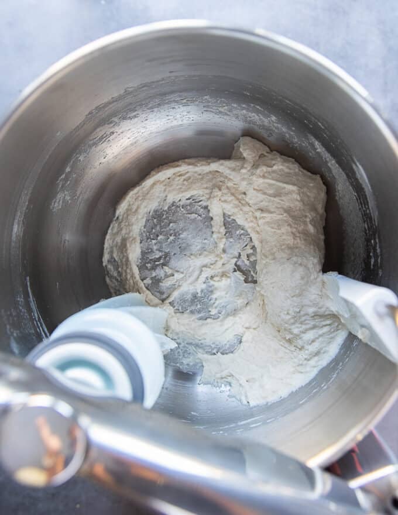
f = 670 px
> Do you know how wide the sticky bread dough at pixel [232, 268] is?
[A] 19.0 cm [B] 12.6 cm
A
